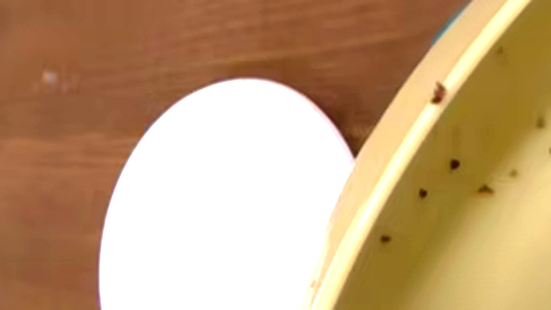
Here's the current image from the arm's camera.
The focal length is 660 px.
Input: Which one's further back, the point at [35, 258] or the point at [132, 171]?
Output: point at [35, 258]
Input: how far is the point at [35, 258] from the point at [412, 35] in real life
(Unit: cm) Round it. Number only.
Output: 34
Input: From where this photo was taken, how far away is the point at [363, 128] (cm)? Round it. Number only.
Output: 33
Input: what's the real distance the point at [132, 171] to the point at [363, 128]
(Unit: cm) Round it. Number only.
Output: 15
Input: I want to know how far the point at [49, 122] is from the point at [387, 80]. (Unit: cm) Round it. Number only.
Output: 30
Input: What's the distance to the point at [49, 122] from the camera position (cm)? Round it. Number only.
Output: 52
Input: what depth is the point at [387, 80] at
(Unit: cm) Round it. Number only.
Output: 32
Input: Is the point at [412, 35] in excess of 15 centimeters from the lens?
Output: yes
